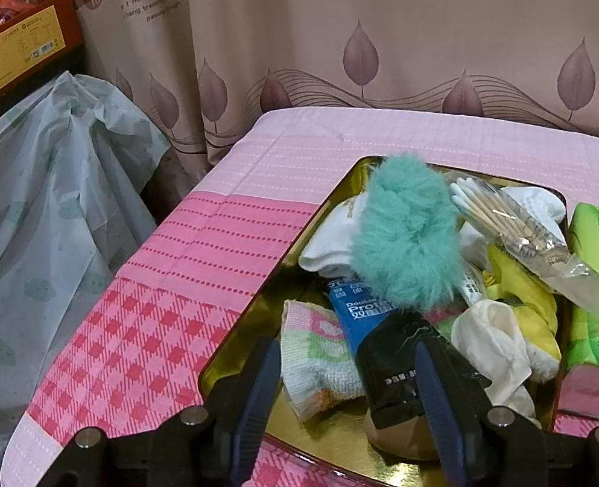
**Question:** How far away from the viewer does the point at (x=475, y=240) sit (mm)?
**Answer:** Estimated at 203 mm.

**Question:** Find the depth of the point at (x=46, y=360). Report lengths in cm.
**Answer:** Approximately 57.2 cm.

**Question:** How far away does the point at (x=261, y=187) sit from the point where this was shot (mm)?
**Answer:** I'd say 390 mm.

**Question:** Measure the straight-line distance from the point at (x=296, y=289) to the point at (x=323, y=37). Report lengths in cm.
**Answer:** Estimated: 36.2 cm.

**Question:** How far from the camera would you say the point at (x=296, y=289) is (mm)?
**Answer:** It's about 246 mm away.

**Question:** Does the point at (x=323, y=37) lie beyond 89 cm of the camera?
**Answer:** no

